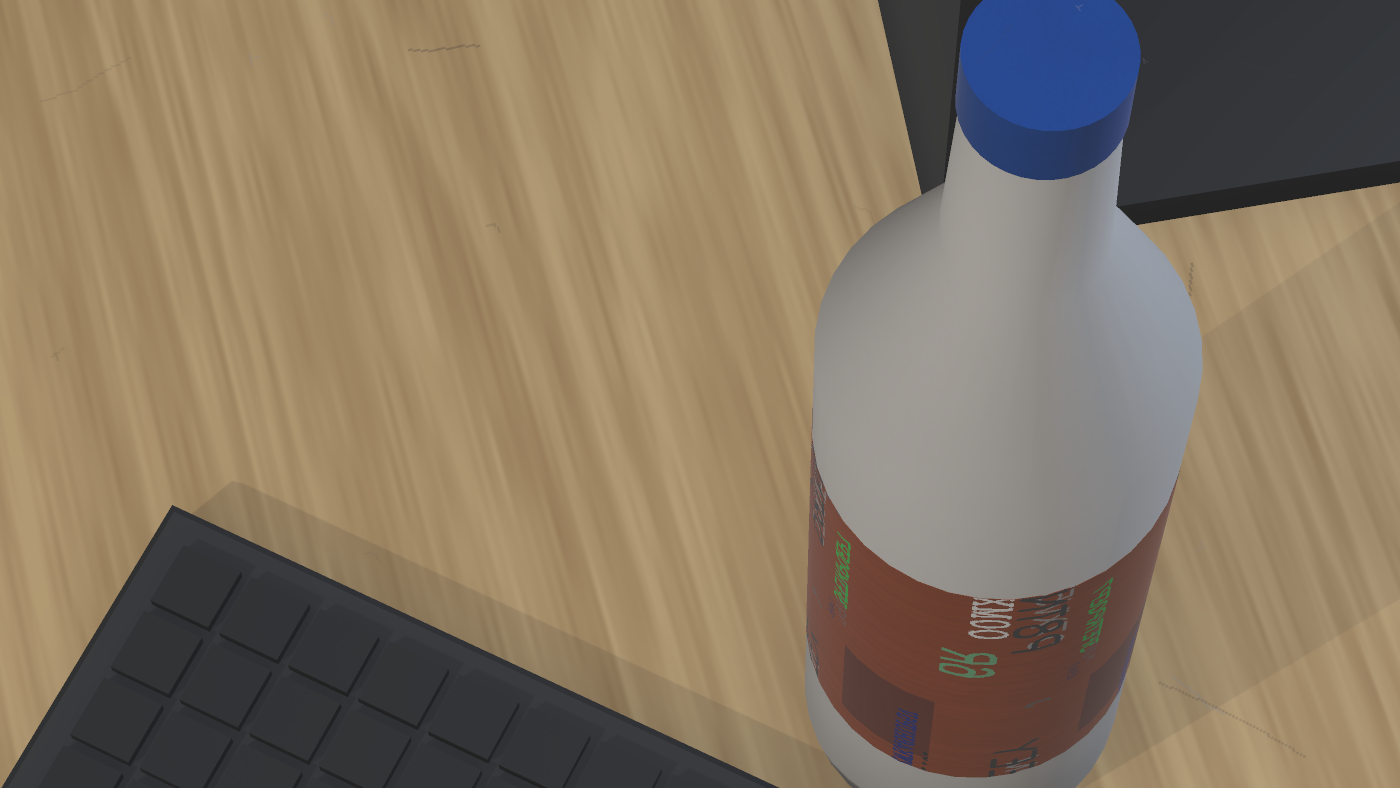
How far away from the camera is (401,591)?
882 millimetres

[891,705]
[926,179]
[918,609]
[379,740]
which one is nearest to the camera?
[918,609]

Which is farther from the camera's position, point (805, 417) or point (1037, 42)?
point (805, 417)

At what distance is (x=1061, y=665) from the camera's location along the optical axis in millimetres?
760

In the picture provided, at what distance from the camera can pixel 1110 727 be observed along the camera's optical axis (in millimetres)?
854

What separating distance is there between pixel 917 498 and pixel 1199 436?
22.6cm

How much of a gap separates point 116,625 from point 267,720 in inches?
1.81

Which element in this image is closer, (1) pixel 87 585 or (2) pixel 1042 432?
(2) pixel 1042 432

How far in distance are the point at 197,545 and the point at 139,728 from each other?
4.9cm

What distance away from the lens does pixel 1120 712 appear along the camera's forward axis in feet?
2.841

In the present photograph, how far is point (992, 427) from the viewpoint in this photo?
66.8 cm

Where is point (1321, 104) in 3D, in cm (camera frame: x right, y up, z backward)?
(16.0, 7.4, -92.2)

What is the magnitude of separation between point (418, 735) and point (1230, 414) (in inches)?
8.62

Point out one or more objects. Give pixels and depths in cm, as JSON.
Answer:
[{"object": "bottle", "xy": [997, 430], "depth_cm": 66.9}]

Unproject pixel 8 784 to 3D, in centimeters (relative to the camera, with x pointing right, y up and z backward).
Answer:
(-16.4, -9.2, -84.8)

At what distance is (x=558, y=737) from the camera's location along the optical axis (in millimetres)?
848

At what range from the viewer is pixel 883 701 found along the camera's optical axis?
31.16 inches

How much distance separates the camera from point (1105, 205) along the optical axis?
627 mm
